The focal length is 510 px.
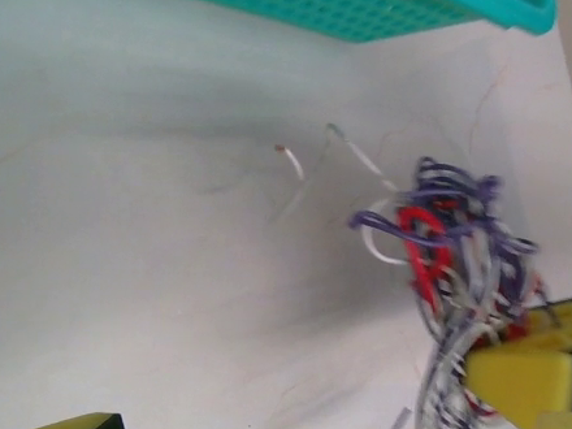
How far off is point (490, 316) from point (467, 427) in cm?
4.8

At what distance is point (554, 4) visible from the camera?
259 millimetres

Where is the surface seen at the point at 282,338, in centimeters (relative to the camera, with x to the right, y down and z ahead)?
(-0.1, 5.7, 23.3)

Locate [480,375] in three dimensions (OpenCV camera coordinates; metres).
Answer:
(0.071, 0.058, 0.179)

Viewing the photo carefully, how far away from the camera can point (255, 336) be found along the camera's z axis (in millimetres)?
223

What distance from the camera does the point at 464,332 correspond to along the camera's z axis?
16.9 cm

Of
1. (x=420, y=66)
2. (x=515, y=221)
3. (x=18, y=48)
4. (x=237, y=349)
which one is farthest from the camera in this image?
(x=515, y=221)

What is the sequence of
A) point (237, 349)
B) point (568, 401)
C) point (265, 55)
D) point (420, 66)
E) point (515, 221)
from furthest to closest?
1. point (515, 221)
2. point (420, 66)
3. point (265, 55)
4. point (237, 349)
5. point (568, 401)

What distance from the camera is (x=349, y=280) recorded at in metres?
0.270

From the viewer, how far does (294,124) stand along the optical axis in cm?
26.7

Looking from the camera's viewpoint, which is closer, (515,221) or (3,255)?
(3,255)

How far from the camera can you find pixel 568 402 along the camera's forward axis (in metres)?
0.157

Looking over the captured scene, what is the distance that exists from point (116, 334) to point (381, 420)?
0.154 metres

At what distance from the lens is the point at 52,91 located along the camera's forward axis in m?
0.188

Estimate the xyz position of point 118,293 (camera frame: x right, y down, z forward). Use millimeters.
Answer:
(-60, 29, 188)

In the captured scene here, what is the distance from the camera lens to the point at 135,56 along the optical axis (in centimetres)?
21.3

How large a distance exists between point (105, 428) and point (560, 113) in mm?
593

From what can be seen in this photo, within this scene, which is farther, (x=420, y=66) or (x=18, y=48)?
(x=420, y=66)

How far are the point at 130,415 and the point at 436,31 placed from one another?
13.50 inches

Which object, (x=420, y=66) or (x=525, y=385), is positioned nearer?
(x=525, y=385)

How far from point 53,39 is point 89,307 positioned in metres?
0.097

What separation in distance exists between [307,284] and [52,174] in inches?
4.85

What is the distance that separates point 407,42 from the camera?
0.358 meters
